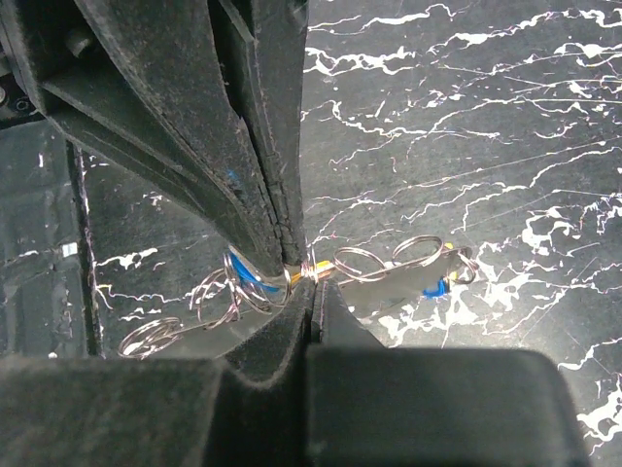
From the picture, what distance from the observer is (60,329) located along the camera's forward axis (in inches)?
11.59

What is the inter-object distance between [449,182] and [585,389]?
17.4 cm

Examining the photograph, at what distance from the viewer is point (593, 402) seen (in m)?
0.269

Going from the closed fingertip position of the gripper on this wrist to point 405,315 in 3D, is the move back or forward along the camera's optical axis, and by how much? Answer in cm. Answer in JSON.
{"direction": "forward", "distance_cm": 14.1}

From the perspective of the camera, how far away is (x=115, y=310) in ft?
0.969

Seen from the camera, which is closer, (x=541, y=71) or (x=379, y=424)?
(x=379, y=424)

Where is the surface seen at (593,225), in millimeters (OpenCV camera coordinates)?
(219, -7, 311)

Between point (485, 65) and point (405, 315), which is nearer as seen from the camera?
point (405, 315)

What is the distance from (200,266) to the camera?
30.5cm

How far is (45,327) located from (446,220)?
0.292 metres

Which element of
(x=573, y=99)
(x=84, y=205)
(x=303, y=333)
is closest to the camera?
(x=303, y=333)

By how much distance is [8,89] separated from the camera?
1.142 feet

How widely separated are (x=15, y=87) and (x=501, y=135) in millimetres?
393

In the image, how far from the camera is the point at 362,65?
0.361 meters

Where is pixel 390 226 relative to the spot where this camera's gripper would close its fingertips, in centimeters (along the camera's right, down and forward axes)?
(5.7, -2.5, 16.3)

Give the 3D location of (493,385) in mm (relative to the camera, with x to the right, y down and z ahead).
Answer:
(14, 12, 31)

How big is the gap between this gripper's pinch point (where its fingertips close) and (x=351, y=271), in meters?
0.149

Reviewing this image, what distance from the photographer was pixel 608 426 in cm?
26.4

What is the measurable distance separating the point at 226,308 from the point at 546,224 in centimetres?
24.7

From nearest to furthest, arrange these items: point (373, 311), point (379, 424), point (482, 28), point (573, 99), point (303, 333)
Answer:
point (379, 424) < point (303, 333) < point (373, 311) < point (573, 99) < point (482, 28)

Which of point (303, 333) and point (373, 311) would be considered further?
point (373, 311)

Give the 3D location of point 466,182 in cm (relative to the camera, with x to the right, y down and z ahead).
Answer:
(12.3, -4.0, 32.4)

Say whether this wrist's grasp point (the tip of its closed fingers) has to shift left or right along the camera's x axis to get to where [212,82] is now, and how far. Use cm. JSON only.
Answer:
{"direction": "left", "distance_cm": 2.1}

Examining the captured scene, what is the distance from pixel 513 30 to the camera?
37.3 cm

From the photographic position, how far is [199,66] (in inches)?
3.08

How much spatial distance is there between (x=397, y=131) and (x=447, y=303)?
14.2 cm

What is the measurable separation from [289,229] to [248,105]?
0.041 m
